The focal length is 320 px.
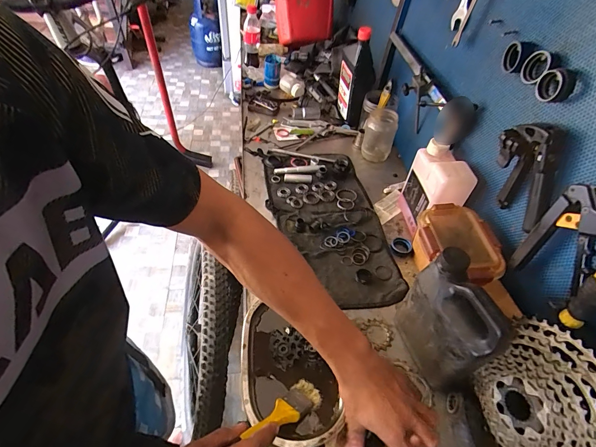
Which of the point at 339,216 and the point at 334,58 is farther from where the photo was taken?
the point at 334,58

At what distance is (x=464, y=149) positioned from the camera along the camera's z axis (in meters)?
0.603

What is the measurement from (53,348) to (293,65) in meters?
1.036

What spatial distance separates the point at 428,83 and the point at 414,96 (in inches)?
1.56

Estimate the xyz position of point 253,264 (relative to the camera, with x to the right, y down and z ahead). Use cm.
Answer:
(-5.1, 4.7, 37.1)

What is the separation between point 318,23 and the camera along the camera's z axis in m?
1.140

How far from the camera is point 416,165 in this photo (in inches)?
25.12

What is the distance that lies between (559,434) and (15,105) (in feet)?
1.796

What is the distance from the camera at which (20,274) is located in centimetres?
20.5

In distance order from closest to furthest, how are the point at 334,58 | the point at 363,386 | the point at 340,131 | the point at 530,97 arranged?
the point at 363,386 < the point at 530,97 < the point at 340,131 < the point at 334,58

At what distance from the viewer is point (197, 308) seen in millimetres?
1189

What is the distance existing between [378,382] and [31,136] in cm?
39.4

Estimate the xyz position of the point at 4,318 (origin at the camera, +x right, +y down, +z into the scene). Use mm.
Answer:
(-183, 60, 200)

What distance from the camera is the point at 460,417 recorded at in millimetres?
442

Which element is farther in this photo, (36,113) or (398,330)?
(398,330)

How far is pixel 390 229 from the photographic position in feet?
2.271

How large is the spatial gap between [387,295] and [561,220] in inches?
10.93

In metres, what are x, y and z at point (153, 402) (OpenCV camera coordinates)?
(-0.237, 0.294, 0.529)

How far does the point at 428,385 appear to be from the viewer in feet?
1.583

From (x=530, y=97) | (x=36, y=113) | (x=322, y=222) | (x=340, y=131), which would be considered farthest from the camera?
(x=340, y=131)

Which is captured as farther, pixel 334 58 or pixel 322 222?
pixel 334 58

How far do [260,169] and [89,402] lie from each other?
570 millimetres

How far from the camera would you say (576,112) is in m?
0.399
